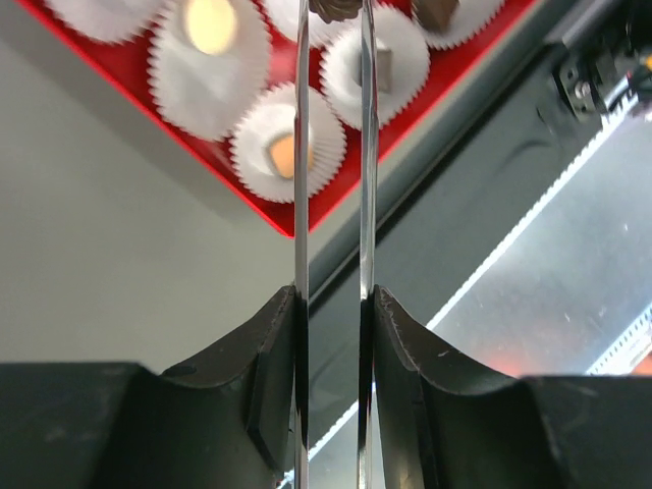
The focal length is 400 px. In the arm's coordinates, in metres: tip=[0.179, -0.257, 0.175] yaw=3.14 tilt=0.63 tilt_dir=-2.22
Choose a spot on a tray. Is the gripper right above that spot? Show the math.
Tray: at (120, 63)
Spot straight below the gripper: (268, 221)
Error right in the image ≈ -0.065 m
Error up in the image ≈ 0.087 m
Image right, in the arm's axes = (cos(yaw), sin(yaw)) = (cos(3.14), sin(3.14)) = (-1.000, 0.002)
Image up, in the arm's axes = (-sin(yaw), cos(yaw)) = (-0.002, -1.000)
Move = error right × image right + error up × image up = -0.065 × (-1.000, 0.002) + 0.087 × (-0.002, -1.000) = (0.065, -0.087) m
New position = tip + move = (0.179, -0.257) + (0.065, -0.087) = (0.244, -0.344) m
Length of the move = √(0.065² + (-0.087)²) = 0.109 m
Lined up (within 0.02 m)? 0.109 ≥ 0.02, so no
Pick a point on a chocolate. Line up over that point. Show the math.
Chocolate: at (435, 14)
Spot straight below the gripper: (268, 221)
Error right in the image ≈ 0.133 m
Error up in the image ≈ 0.118 m
Image right, in the arm's axes = (cos(yaw), sin(yaw)) = (cos(3.14), sin(3.14)) = (-1.000, 0.002)
Image up, in the arm's axes = (-sin(yaw), cos(yaw)) = (-0.002, -1.000)
Move = error right × image right + error up × image up = 0.133 × (-1.000, 0.002) + 0.118 × (-0.002, -1.000) = (-0.133, -0.118) m
New position = tip + move = (0.179, -0.257) + (-0.133, -0.118) = (0.046, -0.375) m
Length of the move = √((-0.133)² + (-0.118)²) = 0.178 m
Lined up before the move (within 0.02 m)? 0.178 ≥ 0.02, so no
